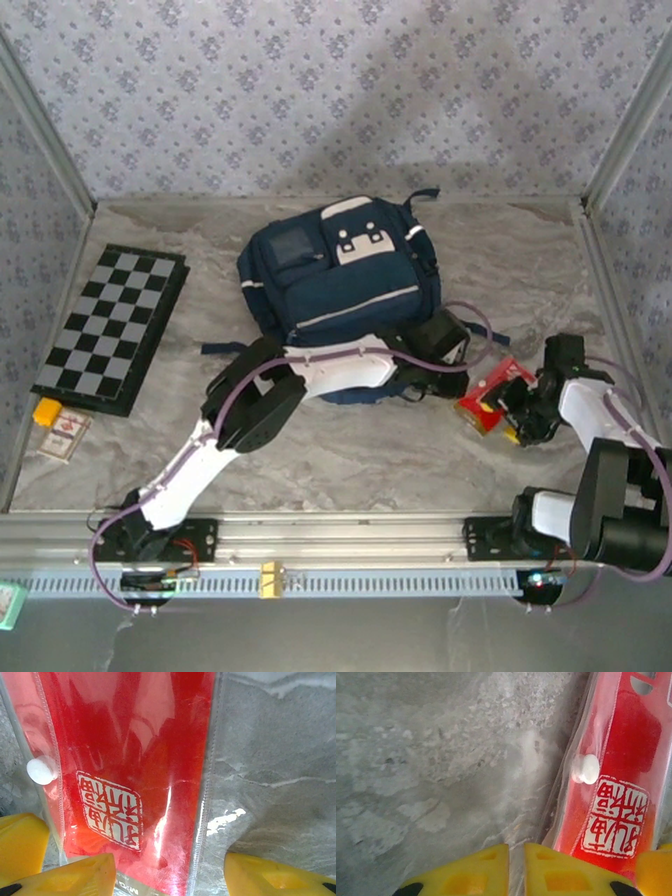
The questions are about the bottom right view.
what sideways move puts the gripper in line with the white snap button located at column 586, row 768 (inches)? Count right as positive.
+1.1

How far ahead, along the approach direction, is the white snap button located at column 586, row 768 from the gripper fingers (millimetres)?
23

